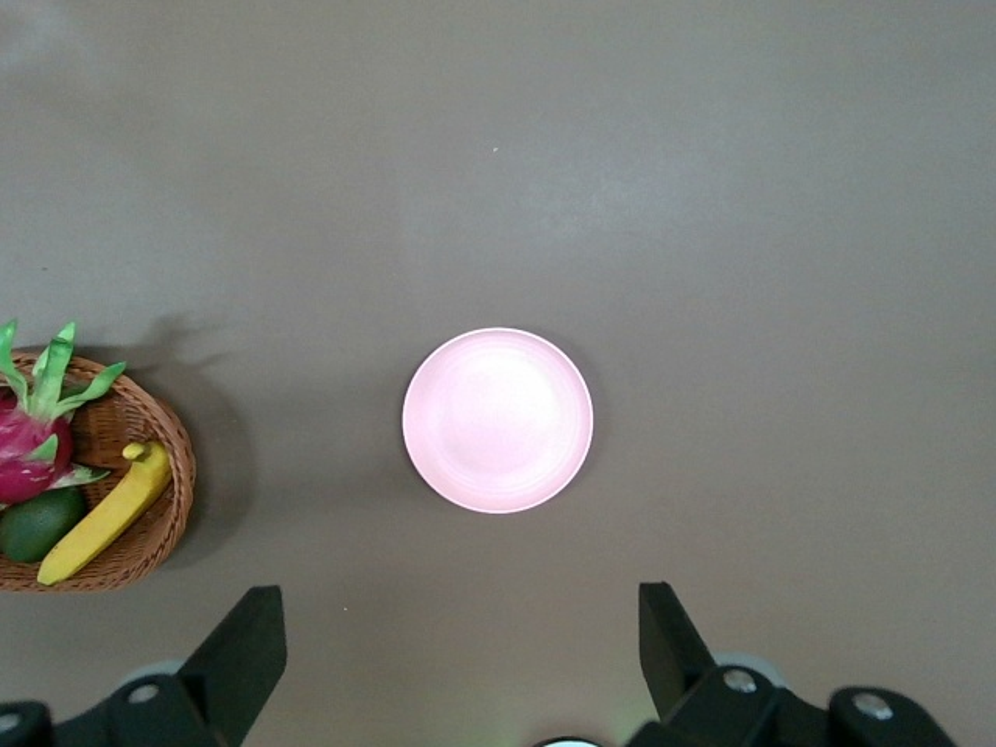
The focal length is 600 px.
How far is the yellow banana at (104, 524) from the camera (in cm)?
61.1
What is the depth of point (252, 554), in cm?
67.4
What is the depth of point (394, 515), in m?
0.666
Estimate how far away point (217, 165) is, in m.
0.605
